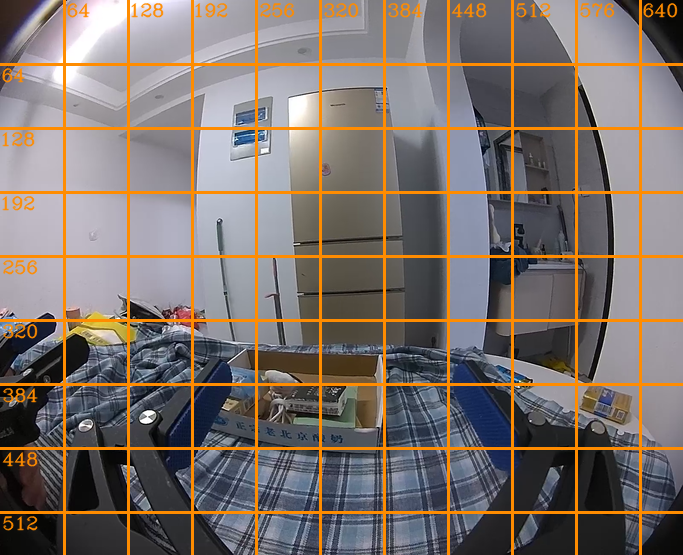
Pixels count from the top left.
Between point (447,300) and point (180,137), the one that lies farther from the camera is point (180,137).
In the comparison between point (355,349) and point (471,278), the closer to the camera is point (355,349).
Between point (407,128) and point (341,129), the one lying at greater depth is point (407,128).
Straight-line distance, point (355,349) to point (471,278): 1.00 metres.
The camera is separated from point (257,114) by 1.63 metres.
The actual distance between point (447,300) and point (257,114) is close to 1.86 metres.
